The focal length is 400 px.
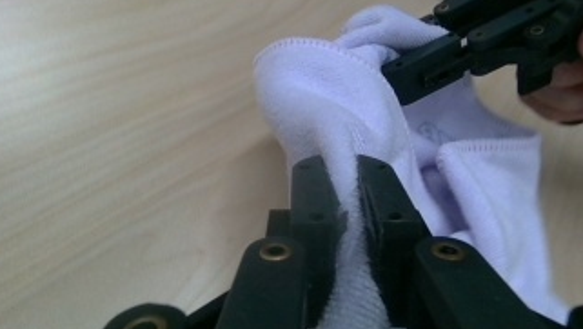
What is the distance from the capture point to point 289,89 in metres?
0.133

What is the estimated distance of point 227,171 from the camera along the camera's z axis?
0.197 m

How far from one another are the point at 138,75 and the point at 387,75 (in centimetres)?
13.8

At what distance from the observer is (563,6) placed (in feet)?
0.532

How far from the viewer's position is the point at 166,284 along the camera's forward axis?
15.5cm

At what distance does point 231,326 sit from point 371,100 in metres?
0.093

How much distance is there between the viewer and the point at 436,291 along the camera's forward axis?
6.1 centimetres

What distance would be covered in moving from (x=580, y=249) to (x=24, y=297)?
0.296 metres

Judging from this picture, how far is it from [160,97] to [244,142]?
5.3 centimetres

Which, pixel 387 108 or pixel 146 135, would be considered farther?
pixel 146 135

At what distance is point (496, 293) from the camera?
5.9 cm

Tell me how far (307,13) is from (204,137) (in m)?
0.171

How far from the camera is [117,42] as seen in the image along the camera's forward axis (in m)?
0.237

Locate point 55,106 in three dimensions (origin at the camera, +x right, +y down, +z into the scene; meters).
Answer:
(-0.116, -0.029, 0.196)

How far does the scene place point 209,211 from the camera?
180 mm

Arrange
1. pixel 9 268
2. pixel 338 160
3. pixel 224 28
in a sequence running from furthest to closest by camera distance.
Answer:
pixel 224 28 → pixel 9 268 → pixel 338 160

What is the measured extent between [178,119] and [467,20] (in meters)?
0.154

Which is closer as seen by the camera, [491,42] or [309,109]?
[309,109]

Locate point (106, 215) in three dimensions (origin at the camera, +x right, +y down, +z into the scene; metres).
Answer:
(-0.077, 0.021, 0.167)

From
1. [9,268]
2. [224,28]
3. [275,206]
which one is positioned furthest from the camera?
[224,28]

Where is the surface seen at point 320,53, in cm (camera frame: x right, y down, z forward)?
(1.0, -3.9, 13.9)

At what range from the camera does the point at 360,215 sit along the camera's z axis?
0.305ft

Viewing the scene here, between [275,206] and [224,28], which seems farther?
[224,28]
